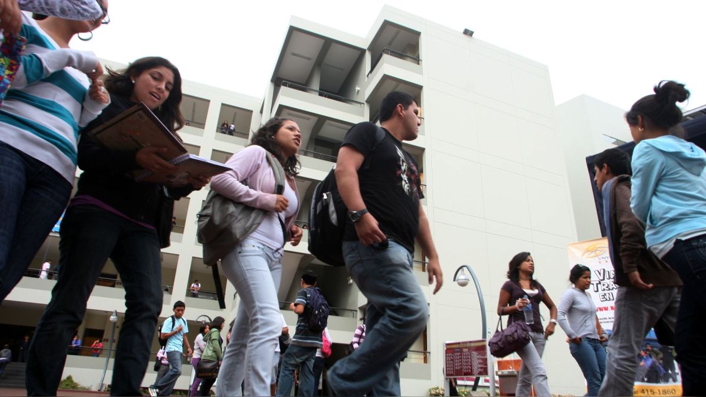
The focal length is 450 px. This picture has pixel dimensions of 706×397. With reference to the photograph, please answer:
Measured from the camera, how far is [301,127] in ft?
69.2

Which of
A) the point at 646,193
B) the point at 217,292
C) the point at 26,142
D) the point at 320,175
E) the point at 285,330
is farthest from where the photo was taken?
the point at 320,175

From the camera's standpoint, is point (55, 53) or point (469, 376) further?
point (469, 376)

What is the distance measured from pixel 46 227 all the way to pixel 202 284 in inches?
964

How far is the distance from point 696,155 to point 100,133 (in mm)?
3188

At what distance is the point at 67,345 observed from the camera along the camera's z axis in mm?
2043

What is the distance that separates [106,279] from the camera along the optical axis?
1923 centimetres

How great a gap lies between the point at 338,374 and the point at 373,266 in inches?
21.4

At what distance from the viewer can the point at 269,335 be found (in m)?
2.46

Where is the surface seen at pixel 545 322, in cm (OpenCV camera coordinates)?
(681, 438, 1606)

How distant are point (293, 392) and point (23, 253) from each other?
413 inches

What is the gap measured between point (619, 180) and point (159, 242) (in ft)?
10.2

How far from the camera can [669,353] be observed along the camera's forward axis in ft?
22.3

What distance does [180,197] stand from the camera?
272cm

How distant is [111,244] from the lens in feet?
7.51

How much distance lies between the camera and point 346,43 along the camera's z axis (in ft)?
70.1

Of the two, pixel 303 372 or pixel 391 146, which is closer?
pixel 391 146

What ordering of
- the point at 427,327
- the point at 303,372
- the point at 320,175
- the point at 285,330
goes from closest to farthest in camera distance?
the point at 303,372 → the point at 285,330 → the point at 427,327 → the point at 320,175

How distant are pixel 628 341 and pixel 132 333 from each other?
2.81 meters

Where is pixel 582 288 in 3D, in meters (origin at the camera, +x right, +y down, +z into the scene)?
(2.98, 1.17, 5.87)

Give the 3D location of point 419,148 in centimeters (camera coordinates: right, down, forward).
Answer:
(270, -204, 1847)

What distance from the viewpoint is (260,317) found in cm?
249

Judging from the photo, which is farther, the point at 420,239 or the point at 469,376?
the point at 469,376
